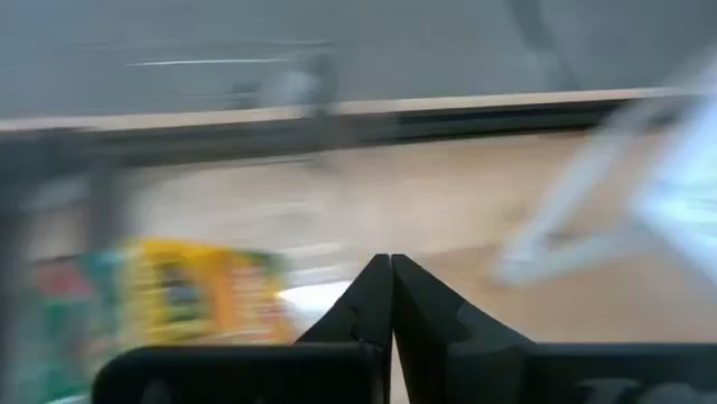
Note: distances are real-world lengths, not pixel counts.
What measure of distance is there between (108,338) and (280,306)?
0.091 m

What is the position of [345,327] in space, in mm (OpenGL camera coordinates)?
(-3, -21, -63)

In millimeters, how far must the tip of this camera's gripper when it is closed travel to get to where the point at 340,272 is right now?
150

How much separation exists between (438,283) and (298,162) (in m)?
0.217

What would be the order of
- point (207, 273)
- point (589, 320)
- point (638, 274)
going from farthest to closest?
point (638, 274) → point (589, 320) → point (207, 273)

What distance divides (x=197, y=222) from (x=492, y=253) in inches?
8.64

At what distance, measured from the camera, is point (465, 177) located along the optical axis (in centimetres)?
30.5

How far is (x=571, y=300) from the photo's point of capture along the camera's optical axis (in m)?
0.278

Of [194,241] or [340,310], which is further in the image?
[194,241]

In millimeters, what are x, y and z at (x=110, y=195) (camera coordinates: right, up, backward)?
(-168, 6, -241)

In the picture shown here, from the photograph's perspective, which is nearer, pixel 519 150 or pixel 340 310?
pixel 340 310

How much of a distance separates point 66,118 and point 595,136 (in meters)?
0.446

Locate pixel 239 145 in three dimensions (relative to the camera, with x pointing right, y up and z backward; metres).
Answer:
(-0.093, 0.046, -0.277)

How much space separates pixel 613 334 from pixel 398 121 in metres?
0.235

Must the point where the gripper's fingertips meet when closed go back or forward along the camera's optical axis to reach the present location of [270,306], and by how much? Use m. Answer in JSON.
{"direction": "forward", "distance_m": 0.096}

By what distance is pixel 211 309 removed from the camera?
0.555ft

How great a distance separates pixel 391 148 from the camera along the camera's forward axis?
30.3 centimetres

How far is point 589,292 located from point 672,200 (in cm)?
15.8

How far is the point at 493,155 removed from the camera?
319 millimetres

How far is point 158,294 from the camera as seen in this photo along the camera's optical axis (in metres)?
0.151

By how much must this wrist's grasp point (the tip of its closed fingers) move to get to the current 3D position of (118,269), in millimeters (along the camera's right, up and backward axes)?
(-108, -7, -36)

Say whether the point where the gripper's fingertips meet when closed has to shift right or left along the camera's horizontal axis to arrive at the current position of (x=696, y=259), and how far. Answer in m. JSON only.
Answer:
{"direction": "right", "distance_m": 0.128}

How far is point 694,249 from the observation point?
146 millimetres

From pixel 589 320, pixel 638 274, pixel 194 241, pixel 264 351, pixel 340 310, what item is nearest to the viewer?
pixel 264 351

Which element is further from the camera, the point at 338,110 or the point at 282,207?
the point at 338,110

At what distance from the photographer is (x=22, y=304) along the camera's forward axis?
0.686 ft

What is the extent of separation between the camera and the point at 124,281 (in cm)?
14.4
